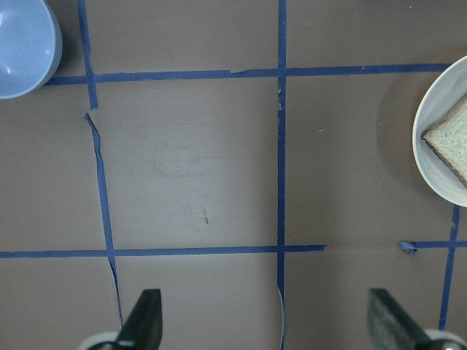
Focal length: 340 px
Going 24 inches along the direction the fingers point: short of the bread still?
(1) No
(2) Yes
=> (1)
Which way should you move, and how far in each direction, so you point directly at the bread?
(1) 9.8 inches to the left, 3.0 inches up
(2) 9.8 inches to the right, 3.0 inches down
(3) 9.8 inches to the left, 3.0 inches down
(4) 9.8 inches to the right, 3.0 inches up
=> (4)
